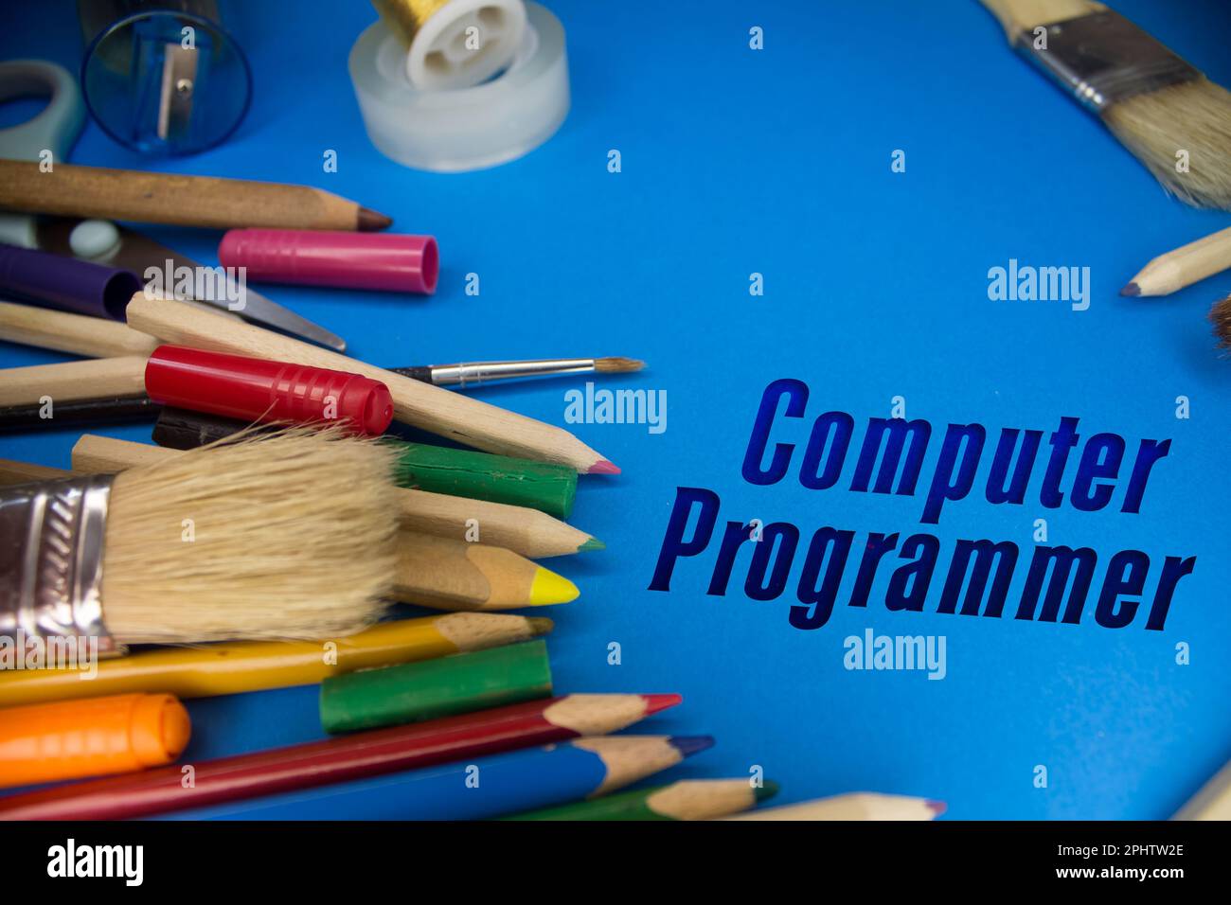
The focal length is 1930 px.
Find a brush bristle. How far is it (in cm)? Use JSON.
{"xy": [251, 540], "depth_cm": 29.3}
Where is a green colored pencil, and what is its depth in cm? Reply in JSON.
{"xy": [663, 802], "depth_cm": 28.1}
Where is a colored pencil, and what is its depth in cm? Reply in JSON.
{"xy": [481, 783], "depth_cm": 28.2}
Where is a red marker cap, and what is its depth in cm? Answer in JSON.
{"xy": [266, 388], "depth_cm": 32.1}
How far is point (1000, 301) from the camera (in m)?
0.358
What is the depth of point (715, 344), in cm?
35.7
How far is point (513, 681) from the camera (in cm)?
29.4
